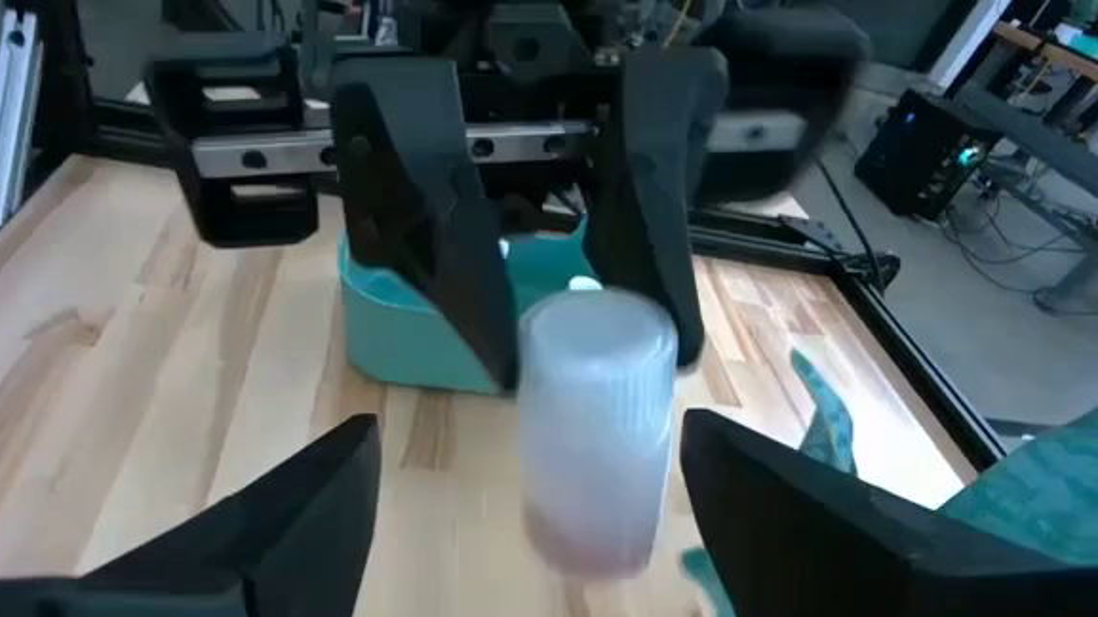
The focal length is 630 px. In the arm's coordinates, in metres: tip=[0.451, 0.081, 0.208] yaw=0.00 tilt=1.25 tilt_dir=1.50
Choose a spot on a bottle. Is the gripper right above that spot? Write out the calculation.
Bottle: pixel (602, 437)
Where the gripper would land: (534, 472)
Error right in the picture ≈ 0.010 m
Error up in the picture ≈ 0.003 m
Picture right, in the arm's axes = (cos(yaw), sin(yaw)) = (cos(0.00), sin(0.00)) = (1.000, 0.000)
Picture up, in the arm's axes = (-sin(yaw), cos(yaw)) = (0.000, 1.000)
Move = error right * picture right + error up * picture up = 0.010 * (1.000, 0.000) + 0.003 * (0.000, 1.000) = (0.010, 0.003) m
Goal = tip + move = (0.451, 0.081) + (0.010, 0.003) = (0.461, 0.084) m
Length of the move = sqrt(0.010^2 + 0.003^2) = 0.010 m
Lined up (within 0.02 m)? 0.010 < 0.02, so yes
